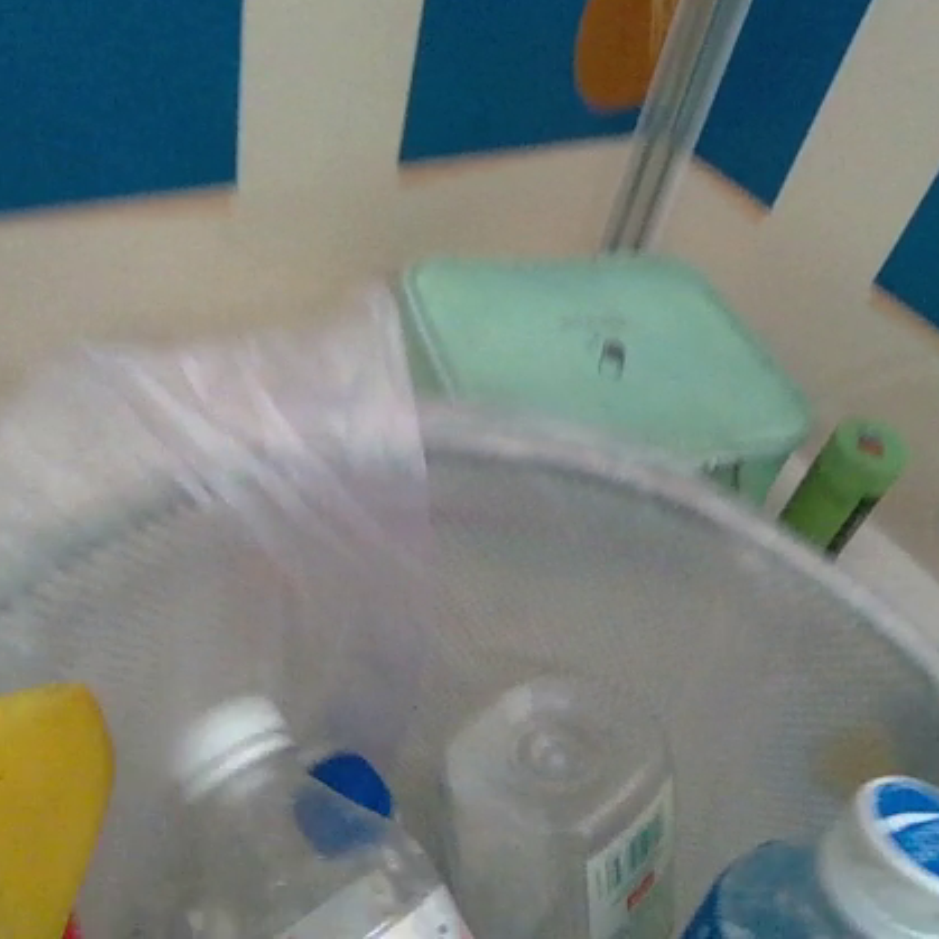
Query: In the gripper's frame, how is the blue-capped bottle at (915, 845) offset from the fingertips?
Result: 78 millimeters to the right, 92 millimeters down and 56 millimeters forward
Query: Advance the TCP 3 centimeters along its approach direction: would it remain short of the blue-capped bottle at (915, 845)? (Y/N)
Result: Y
